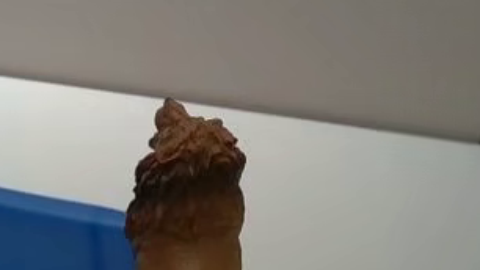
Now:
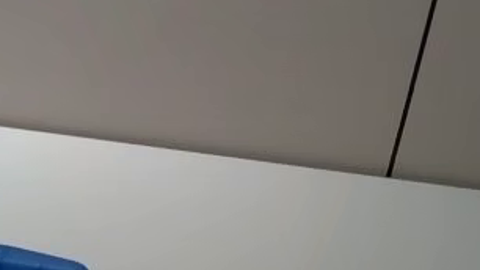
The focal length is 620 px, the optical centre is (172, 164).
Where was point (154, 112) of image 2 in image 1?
[241, 74]
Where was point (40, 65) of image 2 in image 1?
[124, 24]
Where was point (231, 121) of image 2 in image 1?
[323, 84]
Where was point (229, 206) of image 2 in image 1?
[322, 173]
